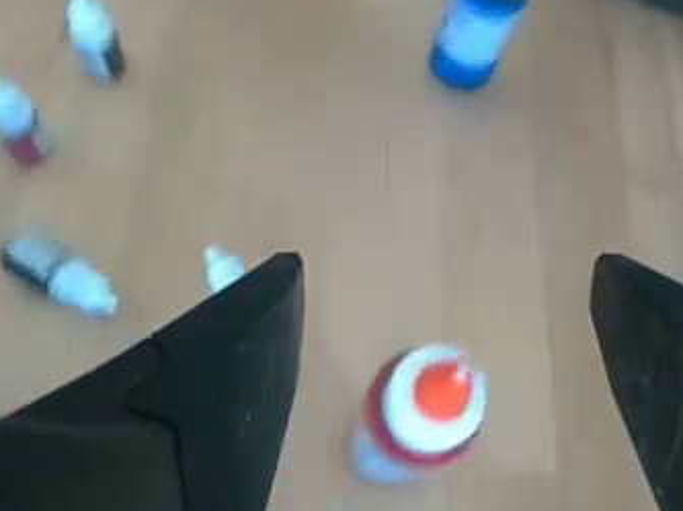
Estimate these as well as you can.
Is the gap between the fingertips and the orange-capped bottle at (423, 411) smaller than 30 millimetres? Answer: No
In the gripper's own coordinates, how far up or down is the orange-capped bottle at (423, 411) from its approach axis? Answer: Down by 60 millimetres
